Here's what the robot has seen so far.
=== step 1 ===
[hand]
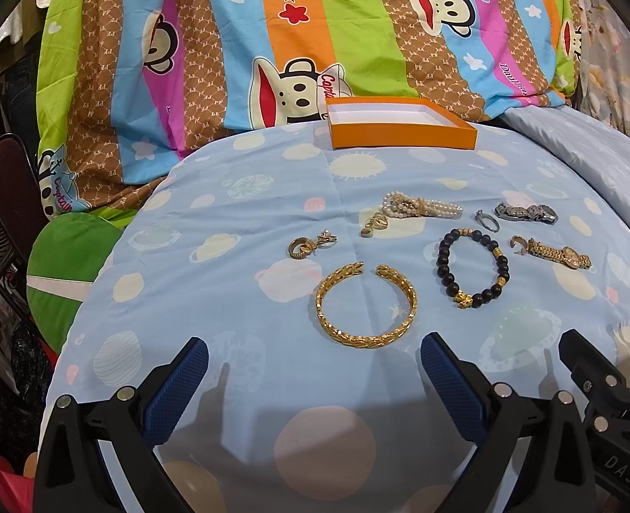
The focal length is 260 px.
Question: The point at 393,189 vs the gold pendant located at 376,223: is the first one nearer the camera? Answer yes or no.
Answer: no

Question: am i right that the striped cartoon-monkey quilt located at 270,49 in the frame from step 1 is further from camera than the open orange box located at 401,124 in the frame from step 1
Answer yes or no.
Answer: yes

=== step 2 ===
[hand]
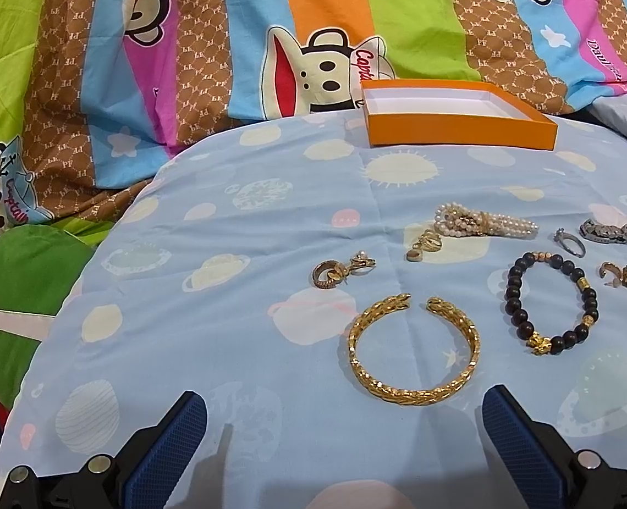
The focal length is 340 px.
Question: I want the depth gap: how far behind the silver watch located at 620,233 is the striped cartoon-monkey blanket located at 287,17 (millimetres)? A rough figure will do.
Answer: roughly 271 mm

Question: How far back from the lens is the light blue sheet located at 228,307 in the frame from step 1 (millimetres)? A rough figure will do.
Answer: roughly 161 mm

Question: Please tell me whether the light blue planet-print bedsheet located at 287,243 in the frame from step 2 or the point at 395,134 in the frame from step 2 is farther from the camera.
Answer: the point at 395,134 in the frame from step 2

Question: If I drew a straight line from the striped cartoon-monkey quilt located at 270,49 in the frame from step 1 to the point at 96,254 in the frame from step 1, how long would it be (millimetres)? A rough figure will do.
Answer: roughly 512 mm

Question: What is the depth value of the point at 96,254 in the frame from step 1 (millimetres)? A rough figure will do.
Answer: roughly 339 mm

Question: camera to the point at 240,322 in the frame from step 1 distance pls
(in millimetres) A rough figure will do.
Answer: roughly 152 mm

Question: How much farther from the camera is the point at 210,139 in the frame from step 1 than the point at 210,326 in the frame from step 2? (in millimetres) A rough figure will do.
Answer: 307 mm

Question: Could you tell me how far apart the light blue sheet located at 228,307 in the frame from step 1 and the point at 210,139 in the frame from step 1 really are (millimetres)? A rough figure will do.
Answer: roughly 459 mm

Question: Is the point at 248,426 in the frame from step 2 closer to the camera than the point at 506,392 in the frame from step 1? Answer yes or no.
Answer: no

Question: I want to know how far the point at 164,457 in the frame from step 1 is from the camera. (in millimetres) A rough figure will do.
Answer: roughly 91 mm

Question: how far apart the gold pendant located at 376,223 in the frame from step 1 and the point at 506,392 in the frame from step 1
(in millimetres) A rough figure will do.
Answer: roughly 159 mm

